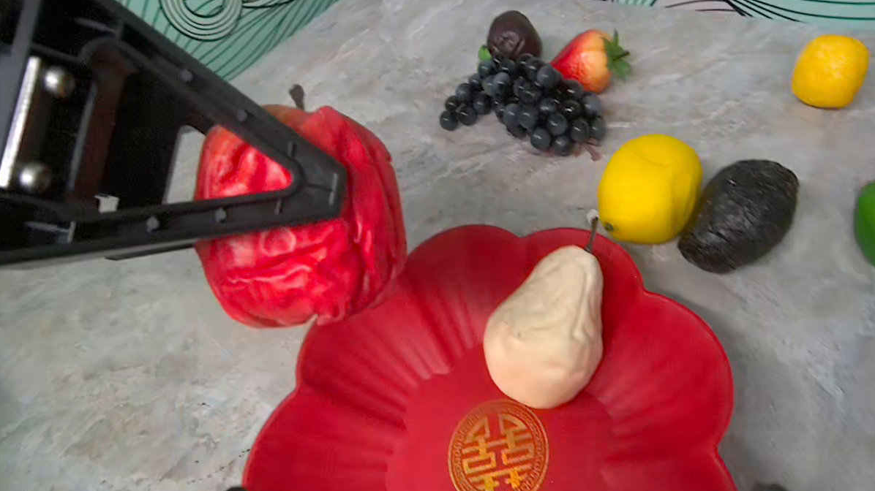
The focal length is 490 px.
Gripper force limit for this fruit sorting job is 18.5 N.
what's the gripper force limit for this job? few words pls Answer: 18.5 N
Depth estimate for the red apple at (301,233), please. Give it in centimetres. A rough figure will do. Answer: 14 cm
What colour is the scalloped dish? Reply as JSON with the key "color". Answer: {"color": "red"}
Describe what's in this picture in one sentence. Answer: A black gripper holds a wrinkled, apple-like fruit beside a scalloped dish with a pear in it, with grapes, a strawberry and other fruit on a gray mottled surface.
